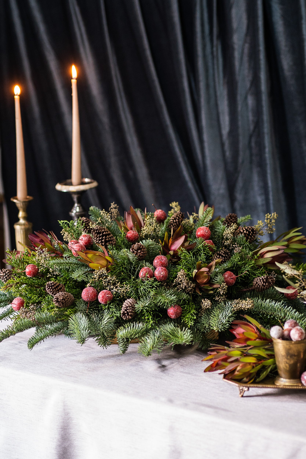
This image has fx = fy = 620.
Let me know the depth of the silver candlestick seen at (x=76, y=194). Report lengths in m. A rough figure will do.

1.39 m

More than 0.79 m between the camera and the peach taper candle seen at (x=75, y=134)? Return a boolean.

true

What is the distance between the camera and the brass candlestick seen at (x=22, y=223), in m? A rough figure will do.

1.38 m

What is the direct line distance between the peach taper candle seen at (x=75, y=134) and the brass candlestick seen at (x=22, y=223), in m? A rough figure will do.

0.24 m

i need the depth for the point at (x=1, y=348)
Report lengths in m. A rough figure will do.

1.03 m

